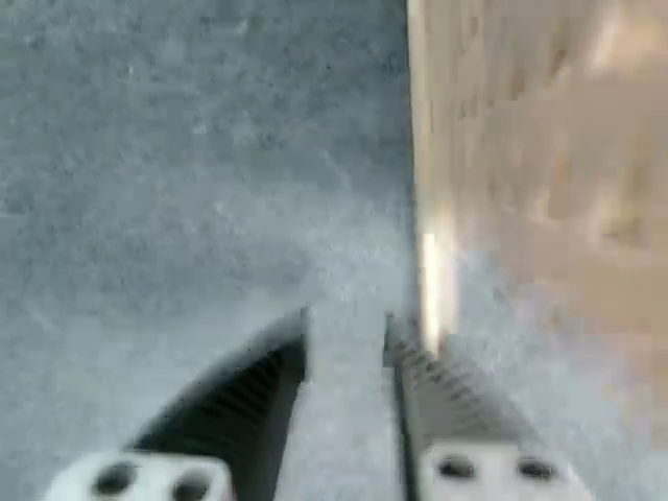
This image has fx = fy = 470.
Q: What's the range from the camera to the pale chopstick near (428,283)? [centimetres]
A: Roughly 13.3 centimetres from the viewpoint.
Q: distance camera the surface at (496,453)
[centimetres]
A: About 7.7 centimetres.
Q: The surface at (86,388) closer than the surface at (273,408)? Reply YES or NO.
A: NO
